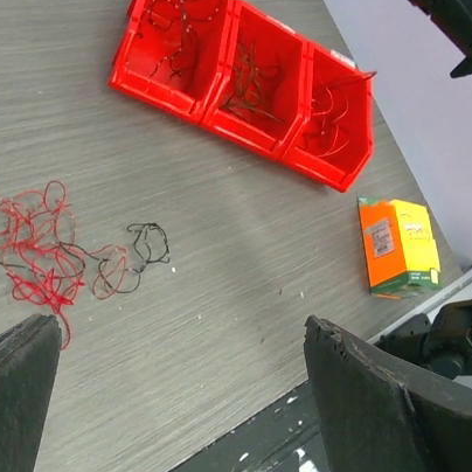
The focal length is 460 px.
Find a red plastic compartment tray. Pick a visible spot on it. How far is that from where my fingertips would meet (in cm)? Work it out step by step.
Where the fingertips would meet: pixel (181, 326), depth: about 14.9 cm
Red plastic compartment tray: pixel (171, 57), depth: about 61.8 cm
Ahead = object depth - fingertip depth = 61.8 - 14.9 = 46.9 cm
Right of the fingertips: about -2.4 cm
Down from the fingertips: about -30.6 cm
Distance = sqrt(ahead^2 + right^2 + down^2) = sqrt(46.9^2 + (-2.4)^2 + (-30.6)^2) = 56.1 cm
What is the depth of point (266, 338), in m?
0.562
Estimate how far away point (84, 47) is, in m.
0.563
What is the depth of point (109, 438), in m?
0.447
